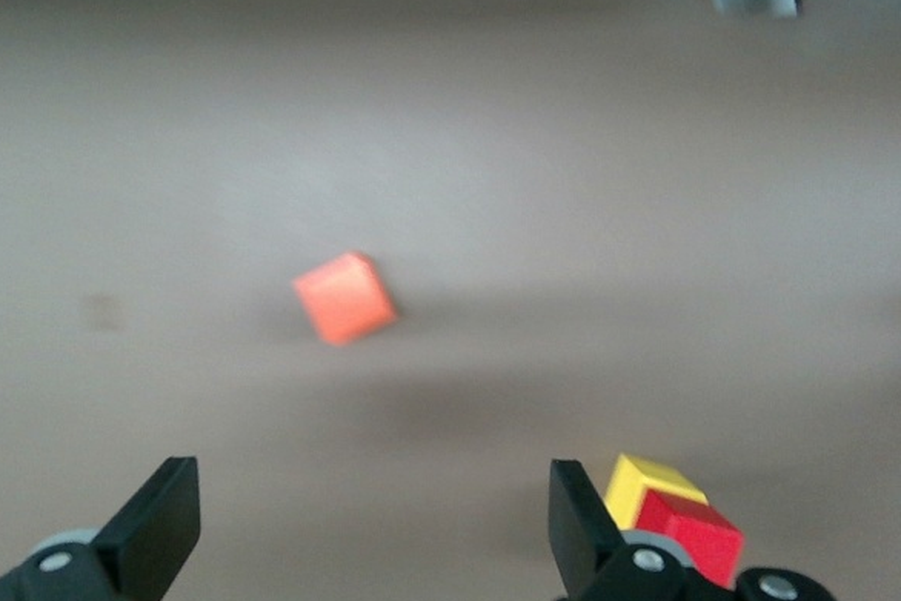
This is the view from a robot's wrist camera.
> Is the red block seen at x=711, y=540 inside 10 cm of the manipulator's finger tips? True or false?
False
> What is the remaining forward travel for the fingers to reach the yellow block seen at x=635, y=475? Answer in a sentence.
The approach-axis offset between the TCP and the yellow block seen at x=635, y=475 is 11.0 in.
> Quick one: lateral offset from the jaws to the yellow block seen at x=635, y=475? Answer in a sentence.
Measured left/right from the fingertips, the yellow block seen at x=635, y=475 sits 7.1 in to the right.
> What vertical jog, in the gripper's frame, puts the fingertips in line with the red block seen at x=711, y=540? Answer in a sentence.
The up/down offset of the red block seen at x=711, y=540 from the tool axis, in the end effector's frame, is 6.0 in down.
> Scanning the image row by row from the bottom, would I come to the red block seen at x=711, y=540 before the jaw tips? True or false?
True.
